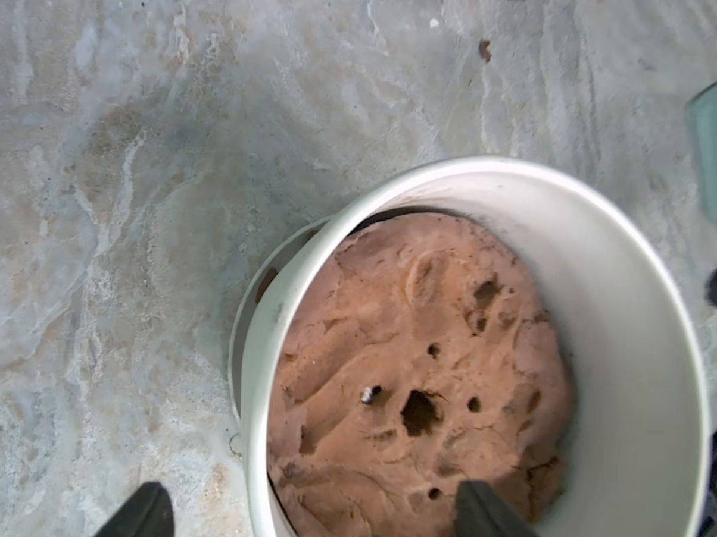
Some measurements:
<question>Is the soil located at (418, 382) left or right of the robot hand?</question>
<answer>Right.</answer>
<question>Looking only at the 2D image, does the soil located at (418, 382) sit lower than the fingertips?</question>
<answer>No.</answer>
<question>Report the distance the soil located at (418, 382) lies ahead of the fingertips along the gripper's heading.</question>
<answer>0.097 meters.</answer>
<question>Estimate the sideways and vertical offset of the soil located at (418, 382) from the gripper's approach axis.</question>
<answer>0.052 meters right, 0.052 meters down.</answer>
